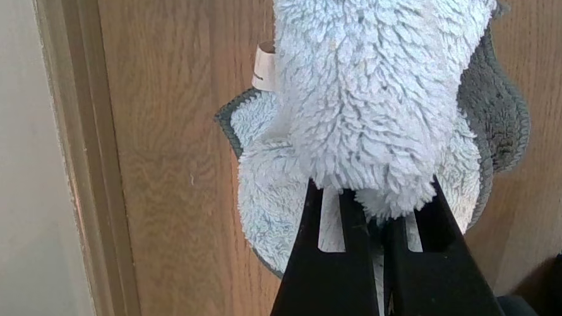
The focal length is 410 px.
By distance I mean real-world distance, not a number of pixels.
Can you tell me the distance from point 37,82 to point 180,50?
0.13m

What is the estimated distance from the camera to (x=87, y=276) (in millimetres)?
510

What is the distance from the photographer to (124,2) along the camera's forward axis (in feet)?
1.44

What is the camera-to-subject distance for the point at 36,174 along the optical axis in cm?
40.9

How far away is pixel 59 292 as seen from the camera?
46.4 cm

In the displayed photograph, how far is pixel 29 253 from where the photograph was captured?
414 millimetres

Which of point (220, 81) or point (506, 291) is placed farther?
point (506, 291)

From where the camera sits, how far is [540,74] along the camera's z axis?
16.51 inches

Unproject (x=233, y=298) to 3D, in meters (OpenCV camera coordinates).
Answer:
(-0.065, 0.198, 0.596)

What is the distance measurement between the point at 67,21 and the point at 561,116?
1.717 ft

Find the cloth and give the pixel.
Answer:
[362, 84]

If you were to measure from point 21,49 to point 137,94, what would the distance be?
127mm

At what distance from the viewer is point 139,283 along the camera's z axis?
59.9 centimetres

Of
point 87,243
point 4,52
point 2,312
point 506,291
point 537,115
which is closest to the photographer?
point 4,52

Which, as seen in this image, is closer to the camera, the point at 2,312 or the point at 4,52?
the point at 4,52

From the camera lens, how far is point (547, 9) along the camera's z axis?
392 mm

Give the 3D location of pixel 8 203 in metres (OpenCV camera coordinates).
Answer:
(-0.230, 0.038, 0.381)

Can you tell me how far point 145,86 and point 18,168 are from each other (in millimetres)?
148
